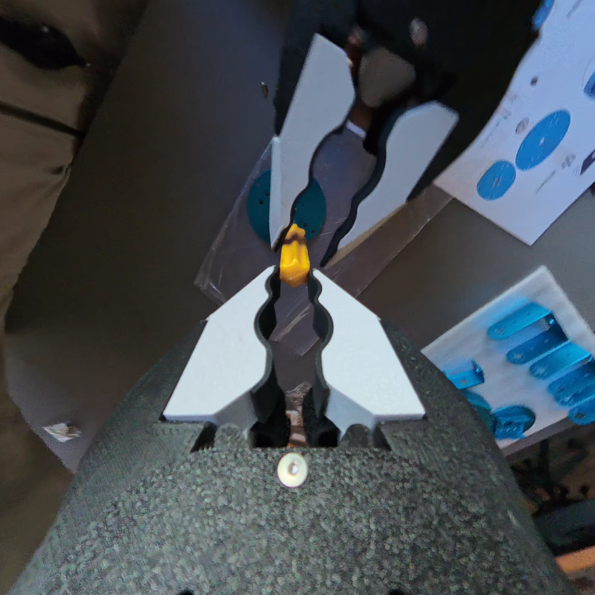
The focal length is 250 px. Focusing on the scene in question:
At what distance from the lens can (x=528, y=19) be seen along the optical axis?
92 millimetres

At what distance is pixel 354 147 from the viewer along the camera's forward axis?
0.774 ft

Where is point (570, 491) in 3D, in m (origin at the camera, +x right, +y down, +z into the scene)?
(1.492, 1.063, 1.367)

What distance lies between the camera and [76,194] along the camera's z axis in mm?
254

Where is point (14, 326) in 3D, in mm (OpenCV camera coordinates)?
(-369, 38, 325)

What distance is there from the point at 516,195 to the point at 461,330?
16.3 cm

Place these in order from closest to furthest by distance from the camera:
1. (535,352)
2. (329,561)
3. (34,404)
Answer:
(329,561)
(535,352)
(34,404)

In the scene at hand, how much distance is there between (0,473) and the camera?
19.5 centimetres

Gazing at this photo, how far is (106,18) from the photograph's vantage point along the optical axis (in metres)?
0.196

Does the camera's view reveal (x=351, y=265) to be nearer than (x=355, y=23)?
No

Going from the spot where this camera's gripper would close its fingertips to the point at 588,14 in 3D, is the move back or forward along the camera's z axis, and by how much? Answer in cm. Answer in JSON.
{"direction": "forward", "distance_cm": 4.1}

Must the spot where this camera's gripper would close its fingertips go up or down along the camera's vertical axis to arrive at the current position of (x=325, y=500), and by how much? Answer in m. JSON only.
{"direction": "down", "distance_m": 0.052}

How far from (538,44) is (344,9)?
0.743ft

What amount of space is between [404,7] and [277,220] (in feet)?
0.320

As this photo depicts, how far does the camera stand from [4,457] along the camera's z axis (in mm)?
204

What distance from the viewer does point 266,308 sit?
0.332 ft

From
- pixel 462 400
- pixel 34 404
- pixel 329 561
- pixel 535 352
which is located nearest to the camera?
pixel 329 561

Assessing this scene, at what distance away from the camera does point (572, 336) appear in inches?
12.91

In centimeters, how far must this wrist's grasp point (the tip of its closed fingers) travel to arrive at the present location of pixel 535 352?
35.2

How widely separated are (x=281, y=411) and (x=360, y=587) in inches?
14.85

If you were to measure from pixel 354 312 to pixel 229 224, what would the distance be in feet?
0.696

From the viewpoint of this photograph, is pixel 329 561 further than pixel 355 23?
No

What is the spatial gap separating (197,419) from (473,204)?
31.2 cm

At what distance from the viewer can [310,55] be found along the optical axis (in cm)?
10.4

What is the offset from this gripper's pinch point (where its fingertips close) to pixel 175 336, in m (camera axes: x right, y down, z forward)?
(-0.162, 0.067, 0.181)

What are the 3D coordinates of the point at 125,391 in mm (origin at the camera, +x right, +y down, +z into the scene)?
(-260, 142, 378)

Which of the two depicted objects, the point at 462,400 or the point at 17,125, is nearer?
the point at 462,400
